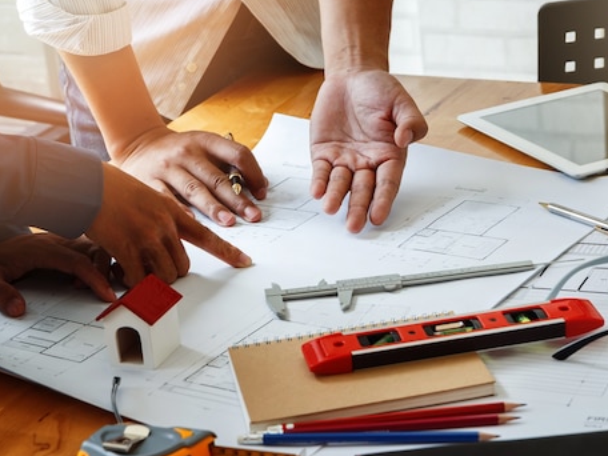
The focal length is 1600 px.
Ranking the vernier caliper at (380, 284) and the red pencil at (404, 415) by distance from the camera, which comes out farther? the vernier caliper
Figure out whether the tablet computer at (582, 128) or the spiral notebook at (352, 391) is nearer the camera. the spiral notebook
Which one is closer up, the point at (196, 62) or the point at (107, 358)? the point at (107, 358)
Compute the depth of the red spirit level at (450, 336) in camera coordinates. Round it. 1.2 metres
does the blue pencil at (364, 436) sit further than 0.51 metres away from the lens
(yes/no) yes
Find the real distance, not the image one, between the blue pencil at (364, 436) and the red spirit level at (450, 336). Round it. 0.1 metres
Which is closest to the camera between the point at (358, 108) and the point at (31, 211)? the point at (31, 211)
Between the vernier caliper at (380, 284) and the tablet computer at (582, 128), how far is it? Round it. 0.4 metres
